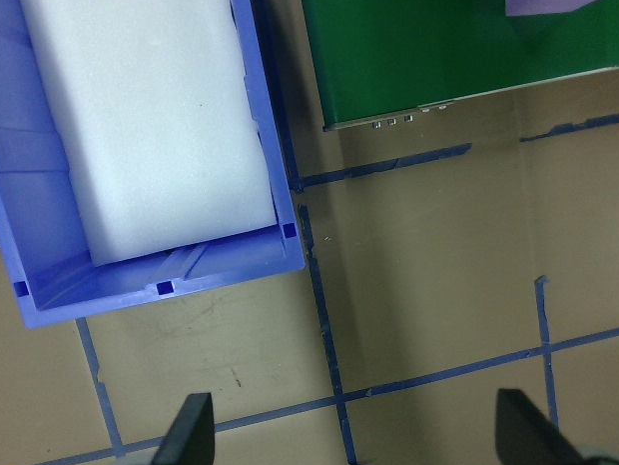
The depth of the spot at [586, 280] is 49.9 cm.
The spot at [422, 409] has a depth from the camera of 50.8 cm.
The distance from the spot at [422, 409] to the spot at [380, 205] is 23.2 cm.
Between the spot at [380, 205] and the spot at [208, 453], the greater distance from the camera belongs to the spot at [380, 205].
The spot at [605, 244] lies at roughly 49.4 cm from the camera.
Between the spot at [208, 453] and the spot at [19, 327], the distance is 41.6 cm.
